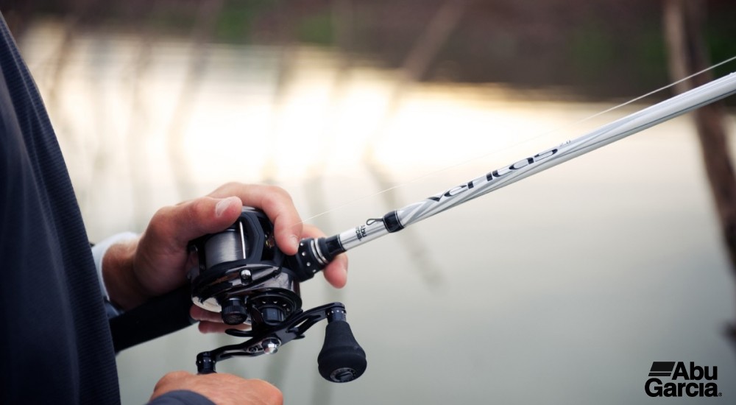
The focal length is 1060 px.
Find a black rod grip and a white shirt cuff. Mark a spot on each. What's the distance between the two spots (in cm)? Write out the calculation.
Black rod grip: at (152, 319), depth: about 70.9 cm
White shirt cuff: at (101, 254), depth: about 77.3 cm
Difference across the image: about 6.5 cm
Depth difference = 77.3 - 70.9 = 6.4 cm
Distance = sqrt(difference across the image^2 + depth difference^2) = sqrt(6.5^2 + 6.4^2) = 9.1 cm
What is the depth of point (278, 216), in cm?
65.9
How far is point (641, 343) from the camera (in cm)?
100.1
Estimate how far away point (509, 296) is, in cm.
109.3
